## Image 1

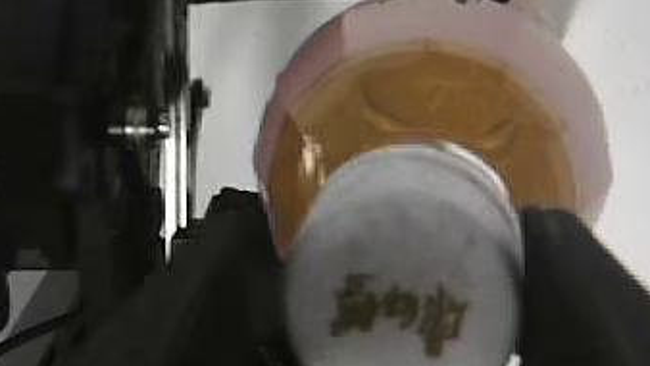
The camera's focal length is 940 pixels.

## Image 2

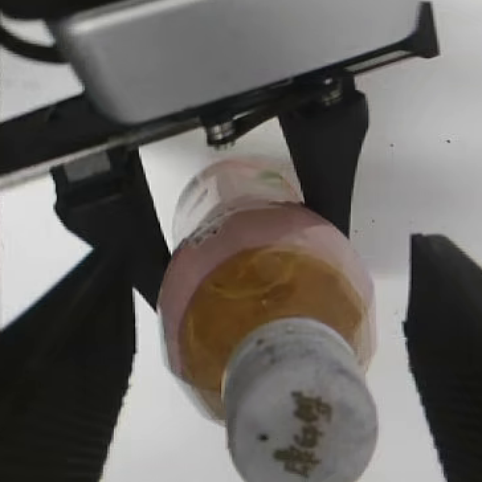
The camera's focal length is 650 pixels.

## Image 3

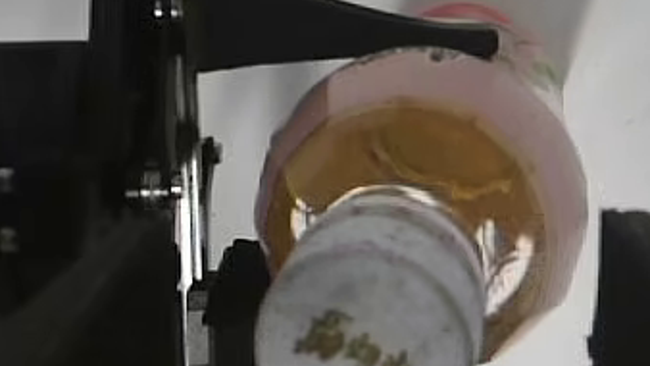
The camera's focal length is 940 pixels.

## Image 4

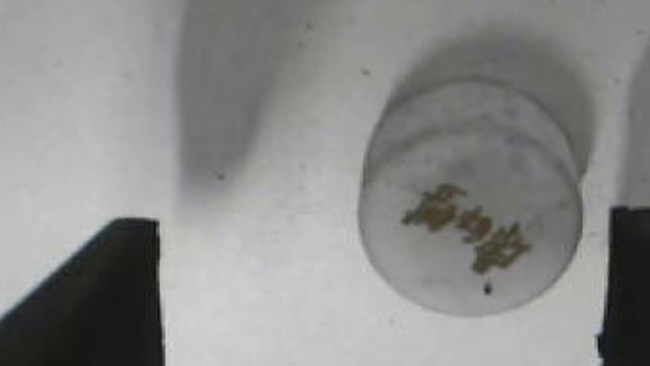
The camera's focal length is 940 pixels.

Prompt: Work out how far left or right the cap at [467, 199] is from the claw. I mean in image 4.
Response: 10 mm to the right, roughly.

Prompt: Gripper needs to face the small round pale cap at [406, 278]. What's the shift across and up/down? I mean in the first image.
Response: I'd say 2 mm to the right and 6 mm up.

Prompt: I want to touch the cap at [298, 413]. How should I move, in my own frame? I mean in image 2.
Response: Head 4 mm to the right, 19 mm down and 12 mm back.

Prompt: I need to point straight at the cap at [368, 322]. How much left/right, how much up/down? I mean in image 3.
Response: The move is 2 mm to the left and 2 mm down.

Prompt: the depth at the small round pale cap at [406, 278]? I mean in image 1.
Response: Roughly 113 mm from the viewpoint.

